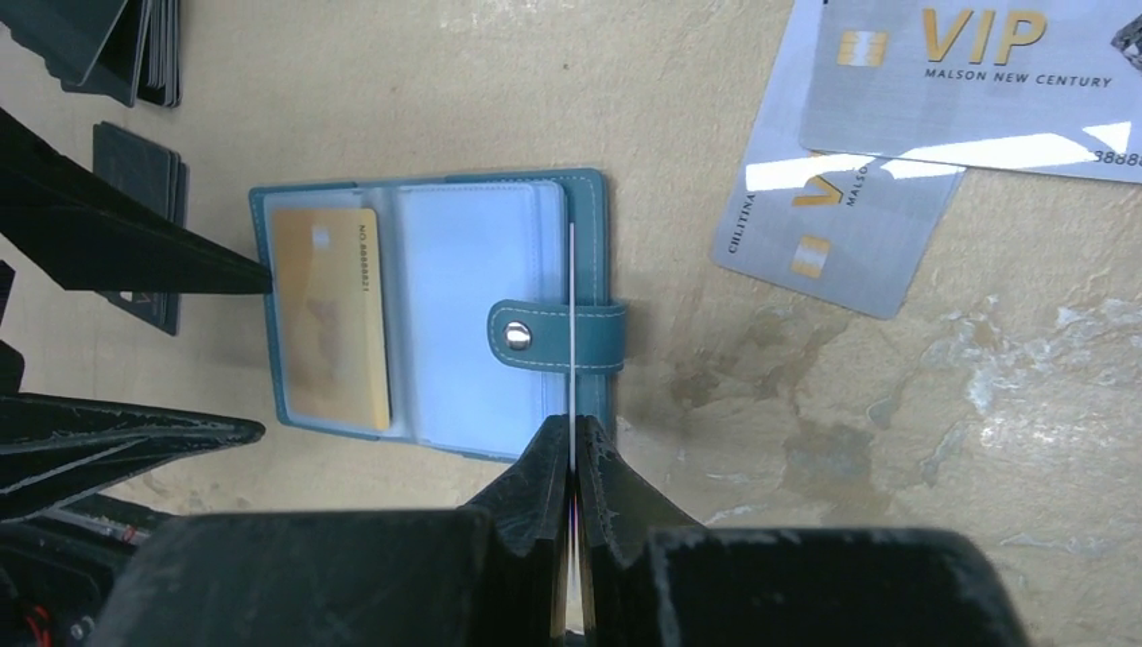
**Question:** On which side should I place a label so it sits over the white credit card at (830, 219), left or right?
**Answer:** right

**Question:** Starting from the middle of the photo, should the arm slide right or left to avoid the white credit card at (830, 219)?
**Answer:** left

